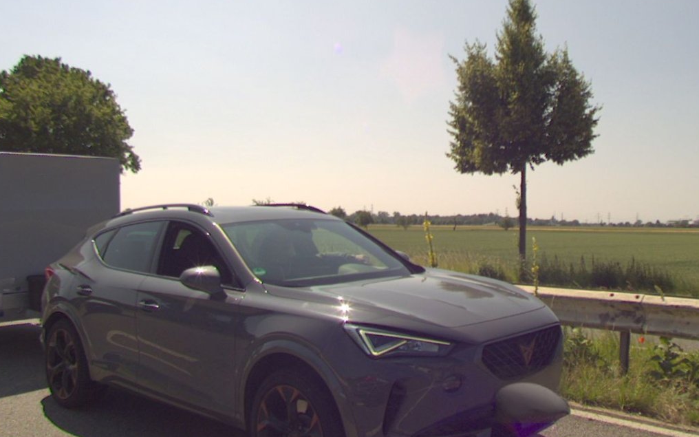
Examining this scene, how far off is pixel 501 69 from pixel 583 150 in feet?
13.5

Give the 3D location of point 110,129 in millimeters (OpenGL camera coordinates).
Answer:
(-17148, 6261, -50490)

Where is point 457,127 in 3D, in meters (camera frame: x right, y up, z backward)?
(3.84, 3.13, -24.04)

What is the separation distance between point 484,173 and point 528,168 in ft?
5.55

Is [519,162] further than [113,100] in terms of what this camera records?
No

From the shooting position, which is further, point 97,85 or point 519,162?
point 97,85

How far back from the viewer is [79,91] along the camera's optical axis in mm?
45192

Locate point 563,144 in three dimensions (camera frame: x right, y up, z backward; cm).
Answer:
(691, 233, -2174)

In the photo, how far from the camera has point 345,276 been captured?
4.45 metres

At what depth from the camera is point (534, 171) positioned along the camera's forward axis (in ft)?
75.8

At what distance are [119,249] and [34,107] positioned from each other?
43.4m

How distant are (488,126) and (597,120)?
345cm

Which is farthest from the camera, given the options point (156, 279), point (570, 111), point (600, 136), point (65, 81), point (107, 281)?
point (65, 81)

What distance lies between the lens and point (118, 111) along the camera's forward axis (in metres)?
45.9

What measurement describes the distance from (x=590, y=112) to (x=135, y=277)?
20.2 m

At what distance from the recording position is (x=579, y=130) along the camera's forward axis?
69.5ft

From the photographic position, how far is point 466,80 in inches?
887

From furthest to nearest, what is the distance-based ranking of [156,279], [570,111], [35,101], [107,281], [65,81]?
1. [65,81]
2. [35,101]
3. [570,111]
4. [156,279]
5. [107,281]

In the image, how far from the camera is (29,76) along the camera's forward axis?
159ft

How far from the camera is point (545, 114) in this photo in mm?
22894

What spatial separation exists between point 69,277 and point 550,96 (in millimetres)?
20297

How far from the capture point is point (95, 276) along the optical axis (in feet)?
16.6

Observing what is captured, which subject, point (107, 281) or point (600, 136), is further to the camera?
point (600, 136)
